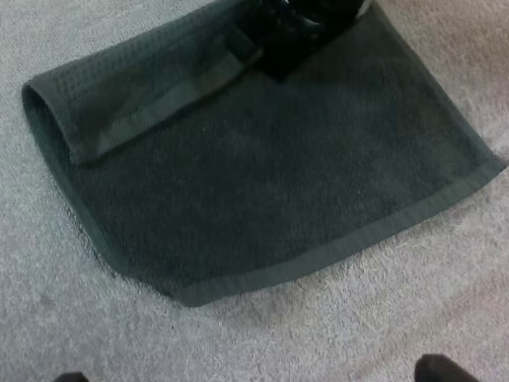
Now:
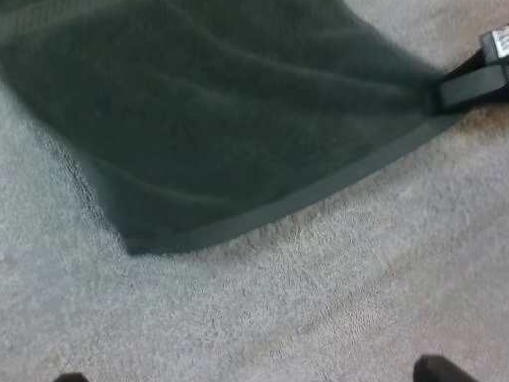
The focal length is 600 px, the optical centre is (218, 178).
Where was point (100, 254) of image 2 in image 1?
[139, 293]
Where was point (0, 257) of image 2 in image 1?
[36, 298]
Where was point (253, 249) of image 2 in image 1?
[299, 287]
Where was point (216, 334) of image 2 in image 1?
[262, 380]
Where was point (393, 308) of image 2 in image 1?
[450, 351]
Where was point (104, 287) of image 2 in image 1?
[144, 329]
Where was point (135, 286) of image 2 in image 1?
[176, 328]
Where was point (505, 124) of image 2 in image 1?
out of view
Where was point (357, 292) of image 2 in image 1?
[412, 334]
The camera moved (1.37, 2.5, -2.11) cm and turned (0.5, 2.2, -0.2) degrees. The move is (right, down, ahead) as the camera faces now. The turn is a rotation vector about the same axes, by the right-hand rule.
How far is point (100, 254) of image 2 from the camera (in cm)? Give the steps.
Match in image 1: (139, 293)
Lens distortion: small
Without the rotation = (139, 293) rotated by (-0.5, -2.2, 0.2) degrees = (115, 299)
Disparity in y = 299 - 254 = 45 px
Pixels from centre = 299 - 178 = 121 px
Depth = (focal length * move down - pixels from centre * move ahead) / disparity = (600 * 2.5 - 121 * (-2.11)) / 45 = (1500 - (-255.31)) / 45 = 1755.31 / 45 = 39.0 cm
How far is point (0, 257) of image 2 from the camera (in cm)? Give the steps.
Match in image 1: (36, 298)
Lens distortion: small
Without the rotation = (36, 298) rotated by (-0.5, -2.2, 0.2) degrees = (10, 304)
Disparity in y = 304 - 257 = 47 px
Pixels from centre = 304 - 178 = 126 px
Depth = (focal length * move down - pixels from centre * move ahead) / disparity = (600 * 2.5 - 126 * (-2.11)) / 47 = (1500 - (-265.86)) / 47 = 1765.86 / 47 = 37.6 cm
